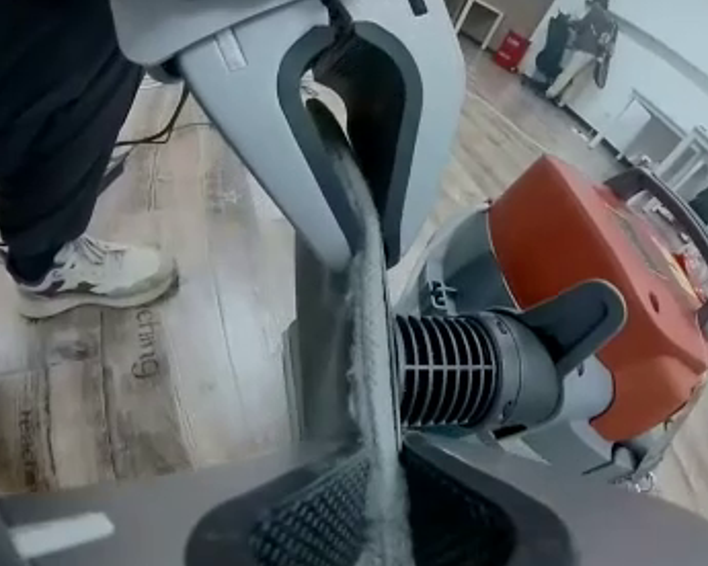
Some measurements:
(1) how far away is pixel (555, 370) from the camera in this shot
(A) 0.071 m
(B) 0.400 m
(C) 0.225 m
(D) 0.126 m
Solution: D
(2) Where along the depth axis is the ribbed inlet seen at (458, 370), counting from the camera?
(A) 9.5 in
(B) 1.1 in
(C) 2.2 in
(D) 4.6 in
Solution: D
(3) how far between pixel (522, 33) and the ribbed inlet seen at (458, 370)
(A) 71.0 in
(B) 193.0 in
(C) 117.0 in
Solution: B
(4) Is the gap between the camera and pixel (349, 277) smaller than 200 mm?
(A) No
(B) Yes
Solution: B
